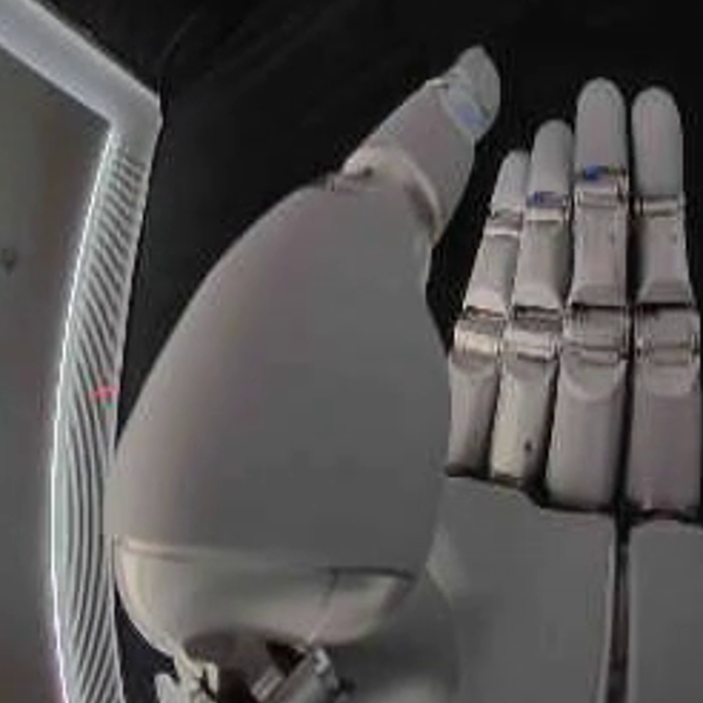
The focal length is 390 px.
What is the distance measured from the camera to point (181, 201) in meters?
1.31

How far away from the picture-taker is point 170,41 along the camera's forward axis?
130.0 cm

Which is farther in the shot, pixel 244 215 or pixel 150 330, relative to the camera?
pixel 150 330

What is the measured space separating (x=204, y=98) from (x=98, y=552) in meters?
1.45

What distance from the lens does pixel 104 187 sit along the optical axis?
55.08 inches

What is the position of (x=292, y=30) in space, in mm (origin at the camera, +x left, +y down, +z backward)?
(202, -762, -997)

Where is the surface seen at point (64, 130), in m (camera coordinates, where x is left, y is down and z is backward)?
(1.212, -0.645, -1.259)

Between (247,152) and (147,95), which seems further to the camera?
(147,95)

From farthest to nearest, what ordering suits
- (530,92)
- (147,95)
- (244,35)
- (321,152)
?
1. (147,95)
2. (244,35)
3. (321,152)
4. (530,92)

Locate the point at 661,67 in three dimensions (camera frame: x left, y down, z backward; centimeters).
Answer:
(-48.6, -34.0, -40.6)

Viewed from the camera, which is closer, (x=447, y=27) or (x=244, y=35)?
(x=447, y=27)

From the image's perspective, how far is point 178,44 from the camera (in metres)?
1.32

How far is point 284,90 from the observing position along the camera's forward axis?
99.0 cm

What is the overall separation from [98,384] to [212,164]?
83.8 centimetres

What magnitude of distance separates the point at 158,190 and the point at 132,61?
1.641ft

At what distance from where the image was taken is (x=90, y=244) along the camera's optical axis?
137.7cm

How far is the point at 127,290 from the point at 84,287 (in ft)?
0.60

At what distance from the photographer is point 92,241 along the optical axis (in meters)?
1.38

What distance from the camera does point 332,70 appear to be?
2.863ft

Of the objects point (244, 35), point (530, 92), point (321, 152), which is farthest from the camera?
point (244, 35)

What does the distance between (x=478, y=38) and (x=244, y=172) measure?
72.3 centimetres

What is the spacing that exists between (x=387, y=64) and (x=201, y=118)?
2.803ft

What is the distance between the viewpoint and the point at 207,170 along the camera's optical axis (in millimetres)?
1209
